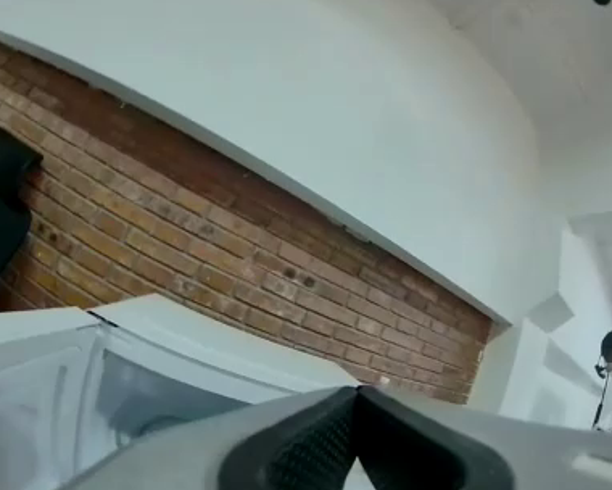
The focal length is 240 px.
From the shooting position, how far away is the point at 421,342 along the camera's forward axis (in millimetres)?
917

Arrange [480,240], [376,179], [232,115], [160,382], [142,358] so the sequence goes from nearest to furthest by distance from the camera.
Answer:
[142,358] < [160,382] < [232,115] < [376,179] < [480,240]

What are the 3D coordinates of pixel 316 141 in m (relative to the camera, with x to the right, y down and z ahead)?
(0.025, -0.327, 0.749)

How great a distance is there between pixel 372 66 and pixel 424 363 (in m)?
1.290

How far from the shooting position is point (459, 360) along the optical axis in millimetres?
973

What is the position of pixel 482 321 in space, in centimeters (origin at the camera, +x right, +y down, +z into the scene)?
(94.6, 40.7, 105.0)

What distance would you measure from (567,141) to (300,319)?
7.293ft

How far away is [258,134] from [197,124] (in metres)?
0.176

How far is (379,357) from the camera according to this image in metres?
0.854

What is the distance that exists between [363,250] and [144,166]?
0.792 metres

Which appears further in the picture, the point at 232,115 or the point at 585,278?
the point at 585,278

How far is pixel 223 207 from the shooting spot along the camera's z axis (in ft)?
2.543

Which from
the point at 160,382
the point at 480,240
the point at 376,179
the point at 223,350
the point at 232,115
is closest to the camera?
the point at 223,350

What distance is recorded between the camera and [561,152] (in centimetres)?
113.9

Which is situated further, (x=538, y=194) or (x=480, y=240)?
(x=538, y=194)

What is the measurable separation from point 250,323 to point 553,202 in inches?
73.55

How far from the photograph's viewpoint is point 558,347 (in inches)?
39.30

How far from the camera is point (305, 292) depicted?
81.2 cm

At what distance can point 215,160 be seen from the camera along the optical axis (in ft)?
2.569

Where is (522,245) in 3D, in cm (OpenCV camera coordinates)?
(121.0, -2.7, 104.0)

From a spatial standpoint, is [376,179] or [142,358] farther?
[376,179]

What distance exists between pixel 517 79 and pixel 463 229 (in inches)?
59.68

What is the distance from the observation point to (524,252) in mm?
1039
